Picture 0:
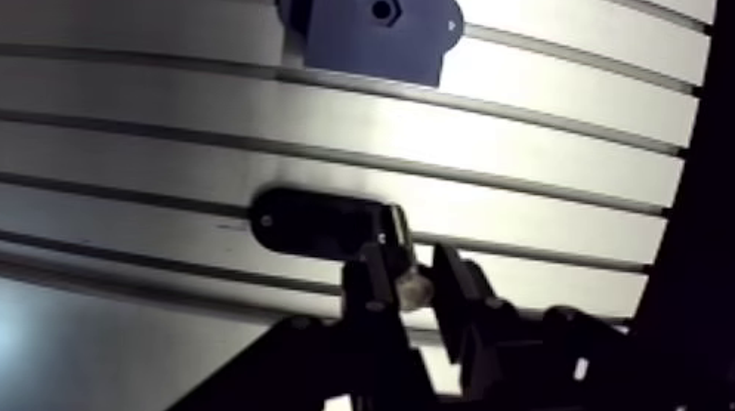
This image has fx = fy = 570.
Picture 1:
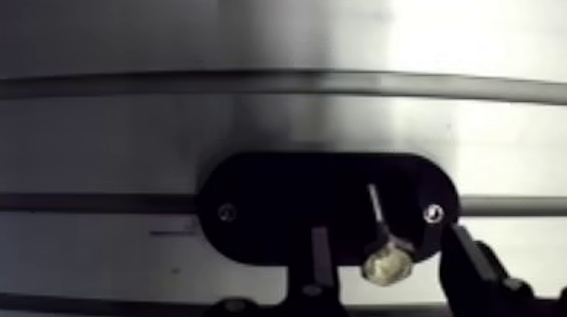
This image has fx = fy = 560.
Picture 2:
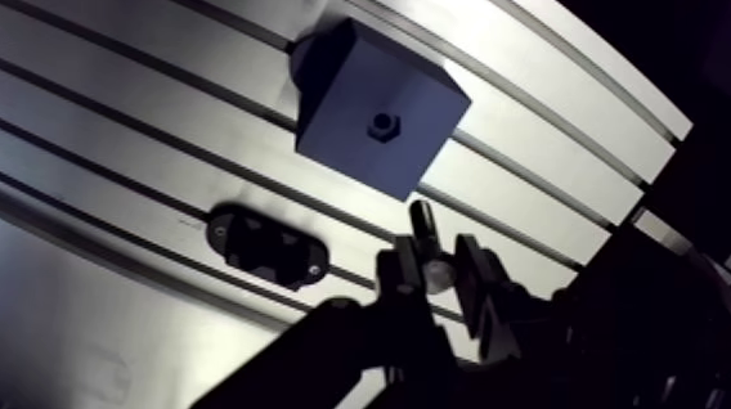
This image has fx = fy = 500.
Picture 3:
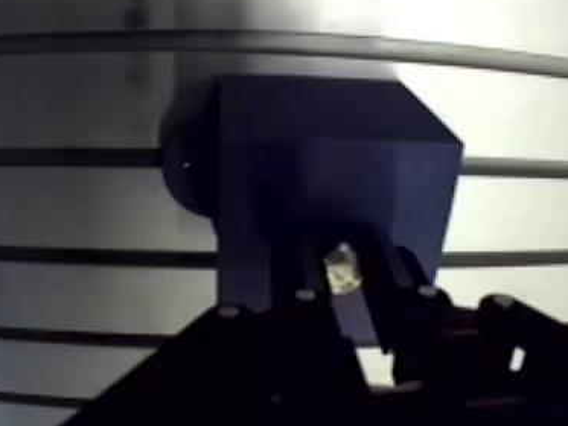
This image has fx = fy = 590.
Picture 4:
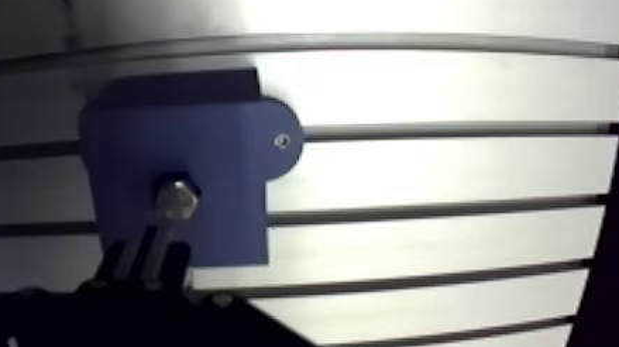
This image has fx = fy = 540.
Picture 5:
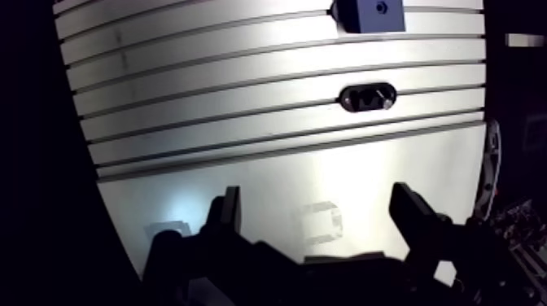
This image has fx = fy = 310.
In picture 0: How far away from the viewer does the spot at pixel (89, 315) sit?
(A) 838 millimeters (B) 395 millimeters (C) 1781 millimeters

(B) 395 millimeters

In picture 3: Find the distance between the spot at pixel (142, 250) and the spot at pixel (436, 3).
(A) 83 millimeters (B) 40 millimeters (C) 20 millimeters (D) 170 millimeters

(D) 170 millimeters

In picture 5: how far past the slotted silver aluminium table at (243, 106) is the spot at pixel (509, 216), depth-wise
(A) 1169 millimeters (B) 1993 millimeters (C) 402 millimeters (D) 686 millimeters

(A) 1169 millimeters

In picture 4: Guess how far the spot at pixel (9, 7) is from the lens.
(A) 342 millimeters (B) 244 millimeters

(B) 244 millimeters

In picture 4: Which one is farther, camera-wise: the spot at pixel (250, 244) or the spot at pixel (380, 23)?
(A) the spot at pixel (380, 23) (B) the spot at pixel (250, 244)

(A) the spot at pixel (380, 23)

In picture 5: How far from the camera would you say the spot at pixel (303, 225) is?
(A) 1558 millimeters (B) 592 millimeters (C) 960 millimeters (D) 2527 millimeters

(B) 592 millimeters

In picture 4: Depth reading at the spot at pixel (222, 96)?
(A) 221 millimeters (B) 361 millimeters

(A) 221 millimeters

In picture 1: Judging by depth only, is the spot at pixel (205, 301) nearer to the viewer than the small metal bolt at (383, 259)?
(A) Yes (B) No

(B) No

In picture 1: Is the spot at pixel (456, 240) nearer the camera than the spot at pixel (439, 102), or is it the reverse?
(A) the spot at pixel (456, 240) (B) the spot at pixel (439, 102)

(A) the spot at pixel (456, 240)

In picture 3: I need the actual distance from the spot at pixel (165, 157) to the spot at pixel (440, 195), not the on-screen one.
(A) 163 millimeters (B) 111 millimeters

(B) 111 millimeters

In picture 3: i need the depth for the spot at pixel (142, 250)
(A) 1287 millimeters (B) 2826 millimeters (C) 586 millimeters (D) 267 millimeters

(D) 267 millimeters

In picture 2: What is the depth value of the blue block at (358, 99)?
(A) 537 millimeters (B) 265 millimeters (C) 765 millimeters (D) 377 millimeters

(B) 265 millimeters

